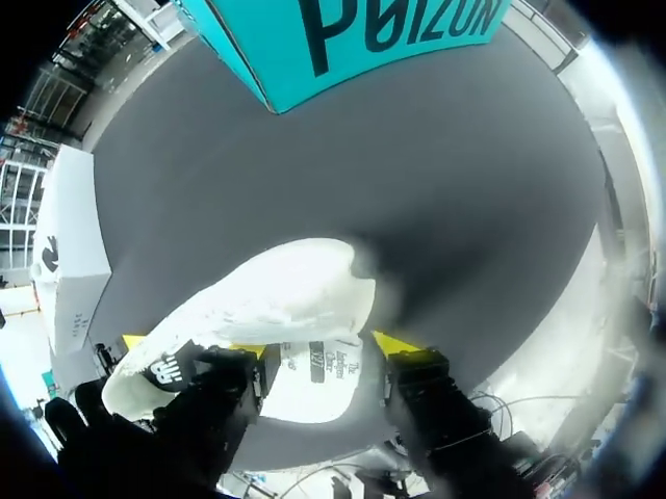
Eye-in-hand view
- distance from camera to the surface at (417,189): 0.175 m
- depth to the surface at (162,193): 0.199 m
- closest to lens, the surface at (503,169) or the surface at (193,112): The surface at (503,169)
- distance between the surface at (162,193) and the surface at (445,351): 0.352 m
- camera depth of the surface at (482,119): 0.165 m
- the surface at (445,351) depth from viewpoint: 0.177 m
